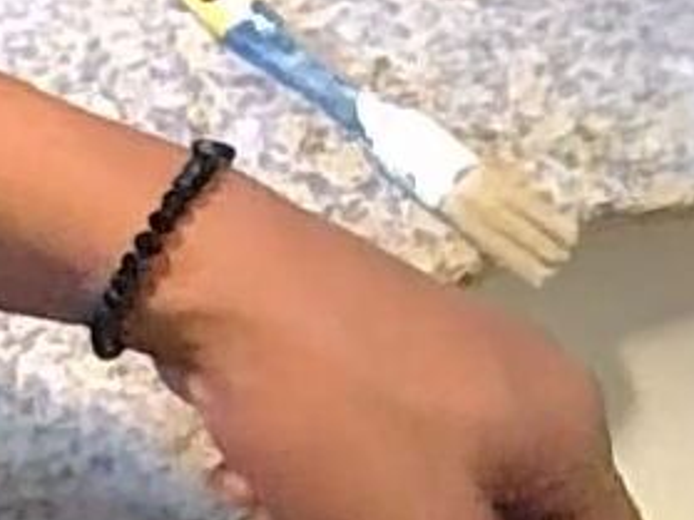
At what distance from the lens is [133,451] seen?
51.6 centimetres

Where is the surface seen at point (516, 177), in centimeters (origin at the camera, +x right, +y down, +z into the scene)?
(5.8, -2.8, 52.8)

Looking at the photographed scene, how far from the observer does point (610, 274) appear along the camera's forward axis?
1.916 feet

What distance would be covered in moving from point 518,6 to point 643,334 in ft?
0.443

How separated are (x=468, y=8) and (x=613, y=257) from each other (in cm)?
10.9

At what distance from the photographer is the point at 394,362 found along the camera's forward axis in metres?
0.333

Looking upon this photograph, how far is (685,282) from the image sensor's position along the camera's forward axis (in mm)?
576

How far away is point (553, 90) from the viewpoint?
0.540 m

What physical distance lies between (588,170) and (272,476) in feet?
0.768

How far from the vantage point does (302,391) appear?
0.324 m

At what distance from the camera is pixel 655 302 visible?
0.583 meters

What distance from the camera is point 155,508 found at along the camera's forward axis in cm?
50.6

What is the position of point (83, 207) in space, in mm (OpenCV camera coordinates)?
(-52, -10, 322)

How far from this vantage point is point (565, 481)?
35.1 cm

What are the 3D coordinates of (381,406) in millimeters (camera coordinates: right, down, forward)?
(7, 31, 325)
